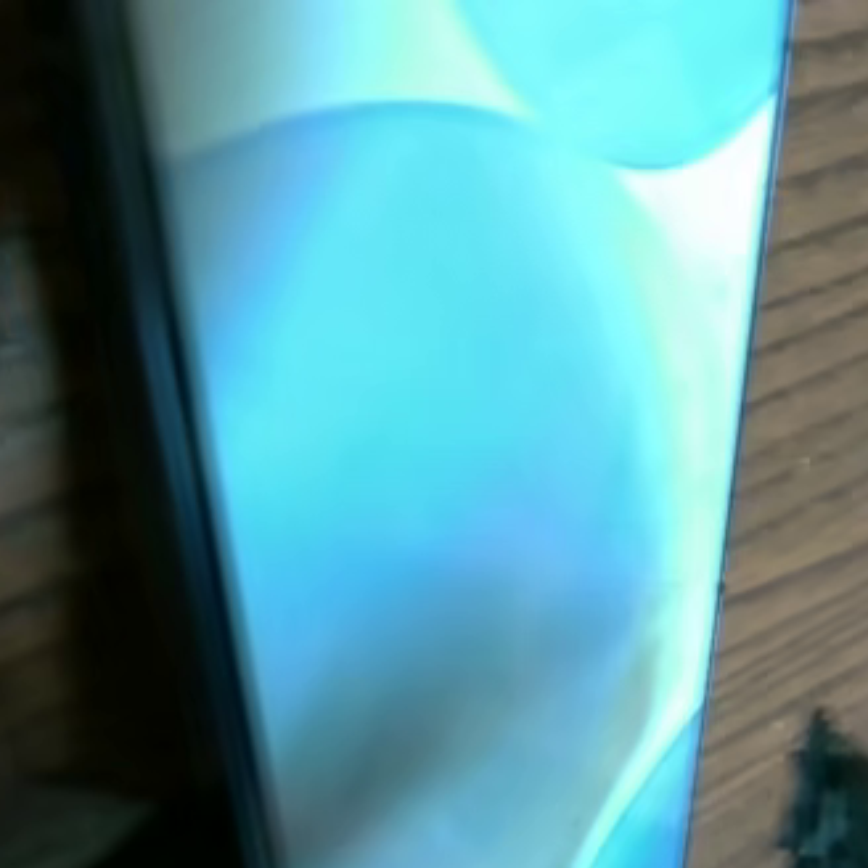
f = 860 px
I need to line up with the phone at x=435, y=194. How far sideways, in metres?
=> left by 0.006 meters
Project the fingertip-to-phone at x=435, y=194 vector onto the approach axis: how long is it, in metres?
=> 0.005 meters
